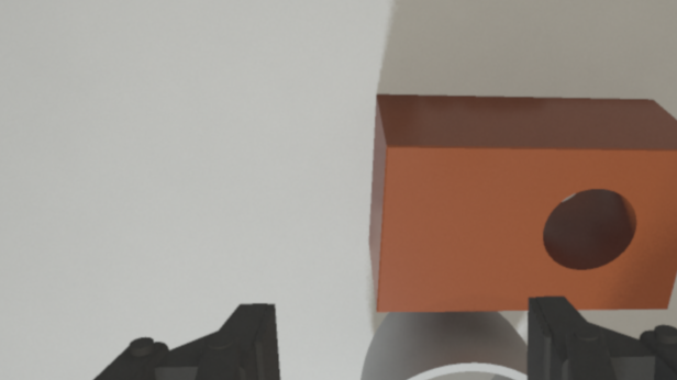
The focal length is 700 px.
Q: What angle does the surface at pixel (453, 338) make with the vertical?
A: 2°
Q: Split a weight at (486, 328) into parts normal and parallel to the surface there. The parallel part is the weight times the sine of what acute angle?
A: 86°
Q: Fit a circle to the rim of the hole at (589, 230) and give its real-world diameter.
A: 3 cm
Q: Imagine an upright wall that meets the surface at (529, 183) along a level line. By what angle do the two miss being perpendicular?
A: 0°
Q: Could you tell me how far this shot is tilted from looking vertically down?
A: 29°
